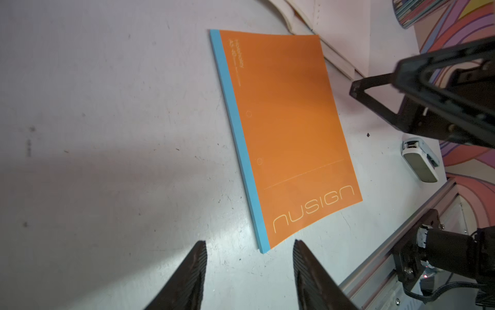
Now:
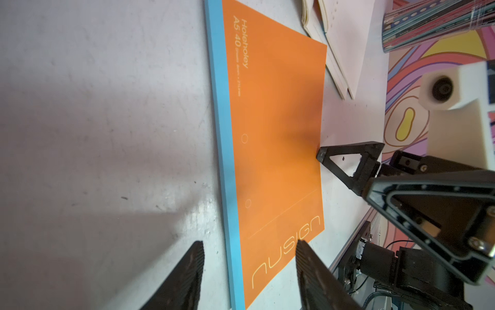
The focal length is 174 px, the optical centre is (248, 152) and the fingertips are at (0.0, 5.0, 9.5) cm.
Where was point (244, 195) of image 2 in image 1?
[254, 155]
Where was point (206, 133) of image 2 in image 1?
[222, 112]
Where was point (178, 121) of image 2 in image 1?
[203, 106]
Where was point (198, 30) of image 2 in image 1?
[209, 52]
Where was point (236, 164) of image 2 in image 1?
[244, 131]
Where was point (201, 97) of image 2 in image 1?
[215, 91]
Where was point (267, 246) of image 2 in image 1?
[285, 202]
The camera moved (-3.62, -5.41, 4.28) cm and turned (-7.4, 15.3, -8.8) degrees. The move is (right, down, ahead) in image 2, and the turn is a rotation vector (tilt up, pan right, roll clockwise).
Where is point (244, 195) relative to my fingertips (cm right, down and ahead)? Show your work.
In image 1: (254, 155)
Lens distortion: small
With the camera's turn undone = (254, 155) rotated by (7.4, -15.3, 8.8) degrees = (208, 129)
Disparity in y = 129 - 195 = -66 px
Pixels from centre = 129 - 152 = -23 px
Depth = (focal length · move down - pixels from centre · move ahead) / disparity = (174 · (-5.41) - (-23) · 4.28) / (-66) = (-941.34 - (-98.44)) / (-66) = -842.9 / (-66) = 12.8 cm
Right of the camera ≈ -0.3 cm
Down from the camera ≈ 2.9 cm
From the fingertips = (right, down, depth) - fingertips = (-0.3, 2.9, 12.8) - (0.0, 5.0, 9.5) = (-0.3, -2.1, 3.3) cm
Between the fingers? no
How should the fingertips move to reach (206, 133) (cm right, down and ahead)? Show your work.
In image 1: (222, 112)
Lens distortion: small
With the camera's turn undone = (222, 112) rotated by (7.4, -15.3, 8.8) degrees = (178, 75)
Disparity in y = 75 - 133 = -58 px
Pixels from centre = 75 - 152 = -77 px
Depth = (focal length · move down - pixels from centre · move ahead) / disparity = (174 · (-5.41) - (-77) · 4.28) / (-58) = (-941.34 - (-329.56)) / (-58) = -611.78 / (-58) = 10.5 cm
Right of the camera = (x - centre x) · depth / focal length = (206 - 248) · 10.5 / 174 = -2.5 cm
Down from the camera = (y - centre y) · depth / focal length = (133 - 152) · 10.5 / 174 = -1.1 cm
From the fingertips = (right, down, depth) - fingertips = (-2.5, -1.1, 10.5) - (0.0, 5.0, 9.5) = (-2.5, -6.1, 1.0) cm
Between the fingers? no
